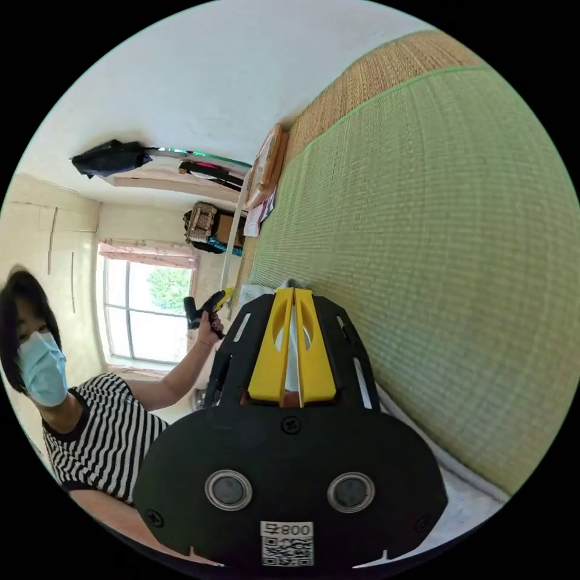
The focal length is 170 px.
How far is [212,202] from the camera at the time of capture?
1561 millimetres

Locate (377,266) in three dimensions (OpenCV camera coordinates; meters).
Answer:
(0.084, -0.027, 0.151)

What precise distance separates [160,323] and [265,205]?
2.98 m

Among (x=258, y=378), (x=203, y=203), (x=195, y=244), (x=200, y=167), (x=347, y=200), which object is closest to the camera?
(x=258, y=378)

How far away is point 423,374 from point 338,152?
1.041 ft

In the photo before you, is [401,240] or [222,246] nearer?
[401,240]

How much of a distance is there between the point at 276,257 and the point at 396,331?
32.1cm

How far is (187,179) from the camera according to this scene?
44.46 inches

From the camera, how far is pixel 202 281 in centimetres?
238.7

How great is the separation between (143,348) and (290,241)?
3.58 meters

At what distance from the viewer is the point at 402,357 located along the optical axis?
11.7cm

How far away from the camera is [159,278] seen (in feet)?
7.19

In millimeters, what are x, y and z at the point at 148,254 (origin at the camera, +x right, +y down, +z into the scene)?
(-2115, -600, 1911)

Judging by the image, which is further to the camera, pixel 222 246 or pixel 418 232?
pixel 222 246

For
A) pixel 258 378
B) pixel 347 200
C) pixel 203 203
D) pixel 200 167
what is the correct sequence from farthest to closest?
pixel 203 203, pixel 200 167, pixel 347 200, pixel 258 378

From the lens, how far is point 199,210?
156.5cm

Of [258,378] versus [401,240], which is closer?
[258,378]

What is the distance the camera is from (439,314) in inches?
3.73

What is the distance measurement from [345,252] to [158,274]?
2.94m

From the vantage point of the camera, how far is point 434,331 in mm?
96

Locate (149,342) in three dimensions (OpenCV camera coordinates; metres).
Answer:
(-2.600, 0.862, 2.360)

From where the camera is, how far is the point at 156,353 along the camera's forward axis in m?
2.44

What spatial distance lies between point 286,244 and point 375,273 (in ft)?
0.80
